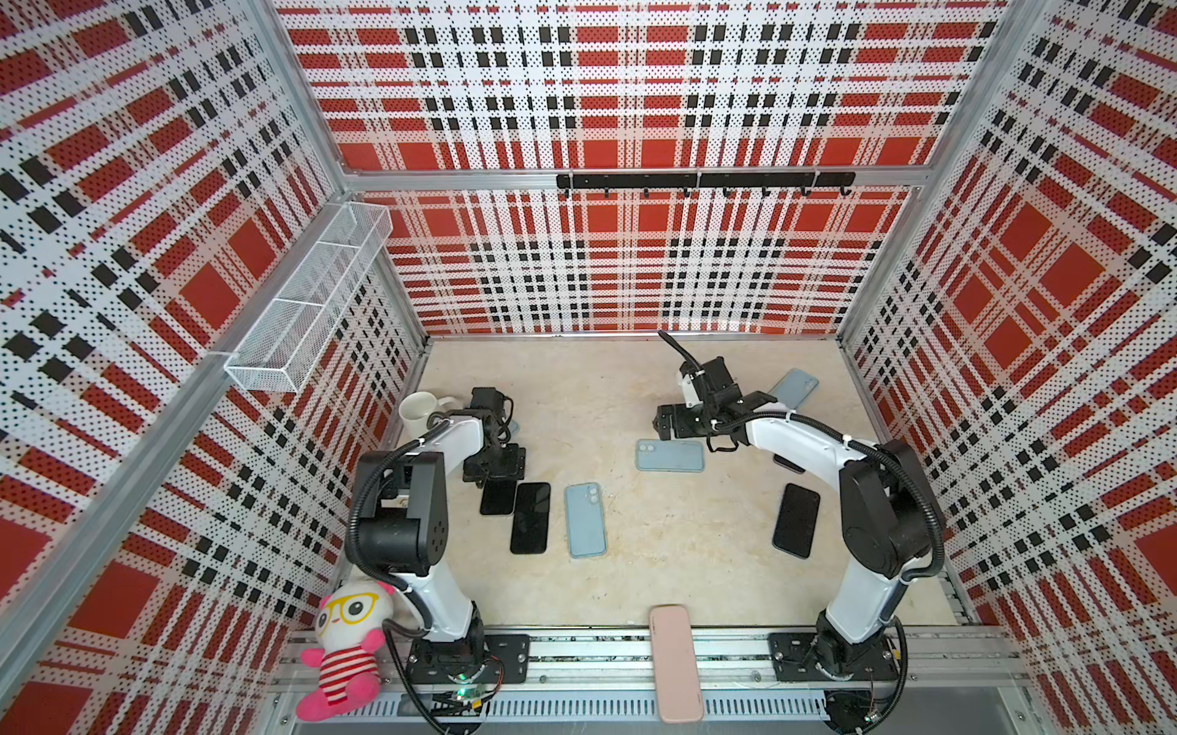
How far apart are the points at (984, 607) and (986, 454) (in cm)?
28.1
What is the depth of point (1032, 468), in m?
0.721
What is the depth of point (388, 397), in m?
1.122
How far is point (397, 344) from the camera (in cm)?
117.1
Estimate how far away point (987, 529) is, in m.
0.810
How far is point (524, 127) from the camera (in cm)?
85.0
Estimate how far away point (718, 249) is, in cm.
108.1
